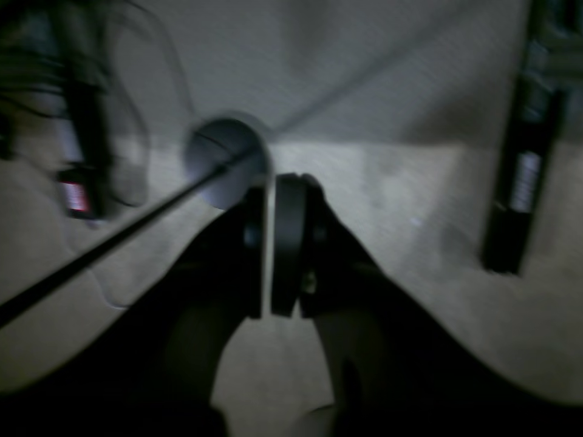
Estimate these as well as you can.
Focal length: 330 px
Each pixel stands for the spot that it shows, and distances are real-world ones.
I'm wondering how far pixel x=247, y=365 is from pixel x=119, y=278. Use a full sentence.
From pixel x=119, y=278 to pixel x=247, y=365 it is 19.0 centimeters.
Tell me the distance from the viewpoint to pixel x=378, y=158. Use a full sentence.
Along the camera's viewing axis, pixel x=378, y=158 is 31.8 centimeters out.
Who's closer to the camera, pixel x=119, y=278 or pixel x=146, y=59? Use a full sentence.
Of pixel x=119, y=278 and pixel x=146, y=59, the camera is closer to pixel x=146, y=59.
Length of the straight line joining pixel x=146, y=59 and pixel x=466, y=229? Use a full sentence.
A straight line from pixel x=146, y=59 to pixel x=466, y=229 would be 36.0 centimeters long.
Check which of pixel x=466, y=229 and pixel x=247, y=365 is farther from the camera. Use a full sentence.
Between pixel x=466, y=229 and pixel x=247, y=365, the one lying at greater depth is pixel x=247, y=365.
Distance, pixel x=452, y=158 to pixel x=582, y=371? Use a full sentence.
The real-world distance between pixel x=452, y=158 and pixel x=582, y=371 is approximately 28.0 centimeters.
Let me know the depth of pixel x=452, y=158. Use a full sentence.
Pixel x=452, y=158 has a depth from the camera of 30.4 centimeters.
